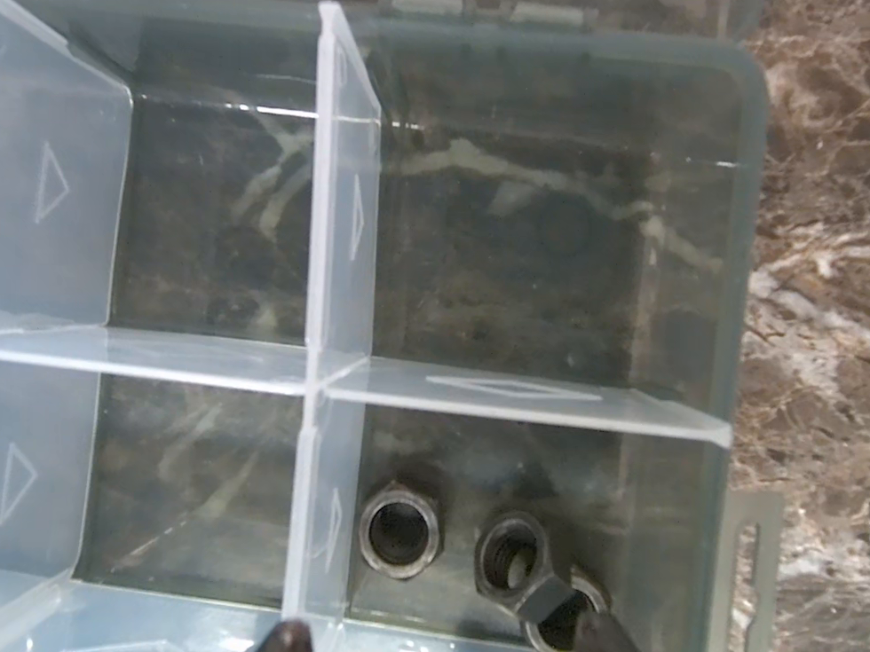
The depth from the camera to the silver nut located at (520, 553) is 6.1 in.
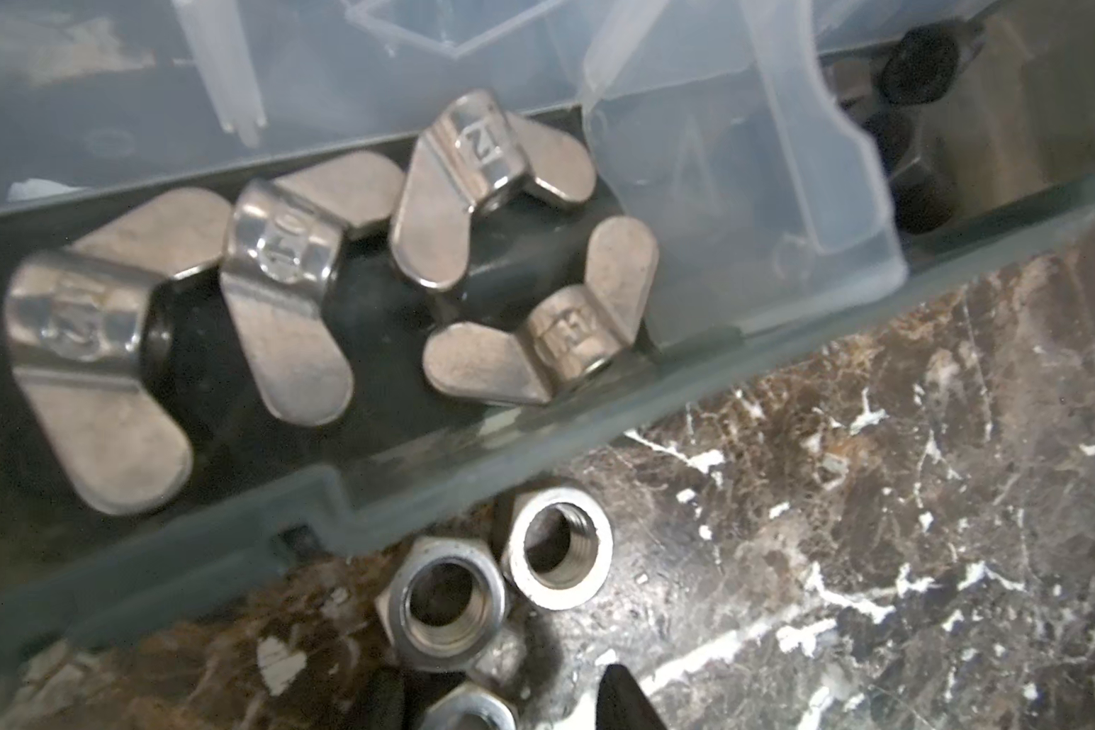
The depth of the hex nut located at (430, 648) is 3.6 in.
